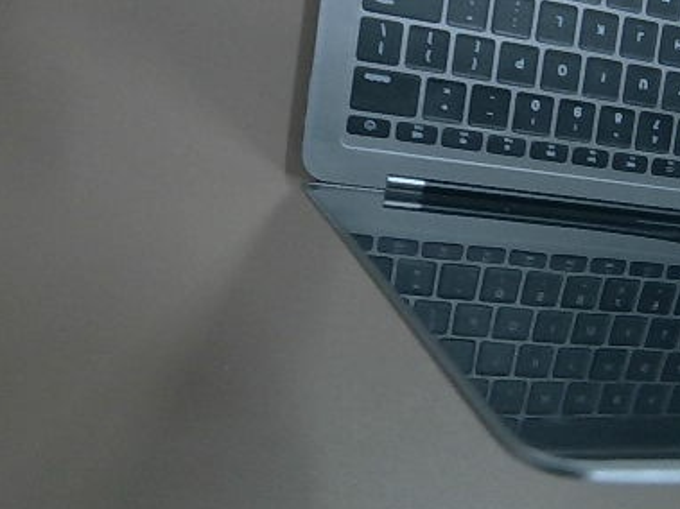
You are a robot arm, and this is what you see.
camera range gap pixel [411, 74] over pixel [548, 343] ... 14cm
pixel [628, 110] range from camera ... 33cm
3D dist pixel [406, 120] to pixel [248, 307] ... 9cm
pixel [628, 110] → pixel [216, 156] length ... 17cm
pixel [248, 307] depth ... 32cm
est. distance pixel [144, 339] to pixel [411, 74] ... 14cm
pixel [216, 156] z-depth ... 31cm
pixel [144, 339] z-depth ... 31cm
